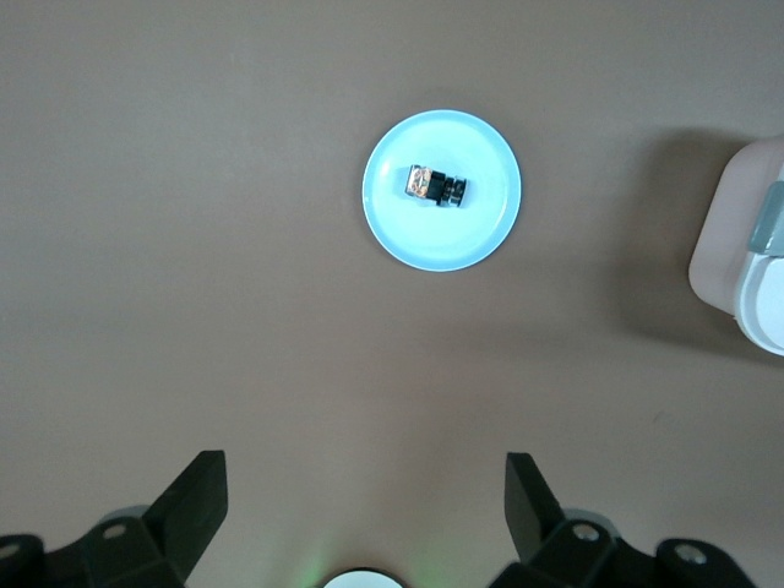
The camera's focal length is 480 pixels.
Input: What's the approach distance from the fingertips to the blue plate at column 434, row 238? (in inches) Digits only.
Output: 16.8
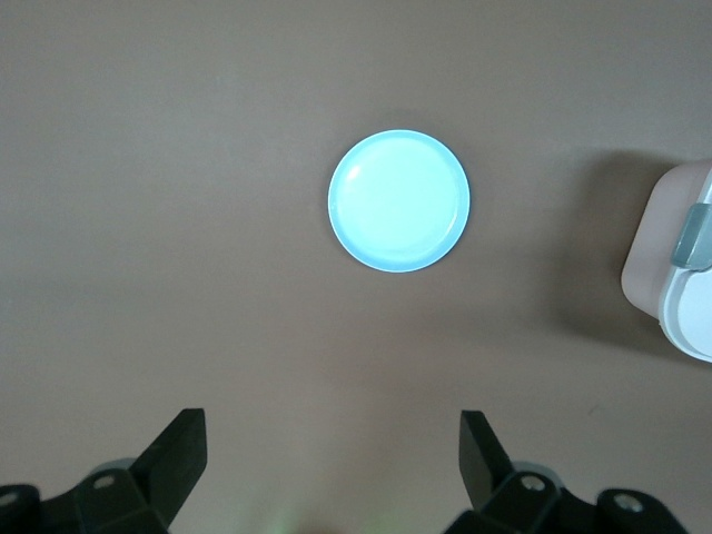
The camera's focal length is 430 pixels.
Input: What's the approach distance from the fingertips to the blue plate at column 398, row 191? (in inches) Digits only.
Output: 16.7
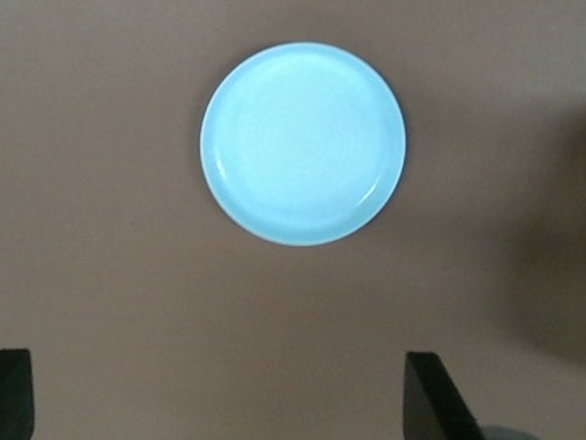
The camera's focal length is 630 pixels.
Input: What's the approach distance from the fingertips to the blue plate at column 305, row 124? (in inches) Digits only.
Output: 16.7
